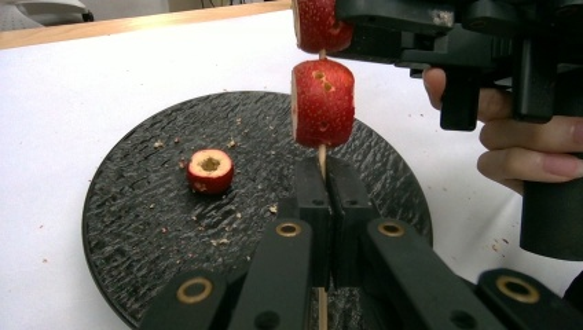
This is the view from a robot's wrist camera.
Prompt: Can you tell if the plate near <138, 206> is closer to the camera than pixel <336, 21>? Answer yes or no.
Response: No

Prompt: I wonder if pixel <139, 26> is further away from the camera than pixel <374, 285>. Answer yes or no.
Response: Yes

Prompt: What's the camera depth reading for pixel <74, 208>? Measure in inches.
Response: 7.2

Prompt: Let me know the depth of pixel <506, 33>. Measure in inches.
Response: 4.1

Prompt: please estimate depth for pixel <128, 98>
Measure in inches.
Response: 10.5

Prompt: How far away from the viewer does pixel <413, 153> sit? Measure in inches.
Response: 10.7

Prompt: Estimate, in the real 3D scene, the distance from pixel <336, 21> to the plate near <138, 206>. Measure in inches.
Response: 5.8

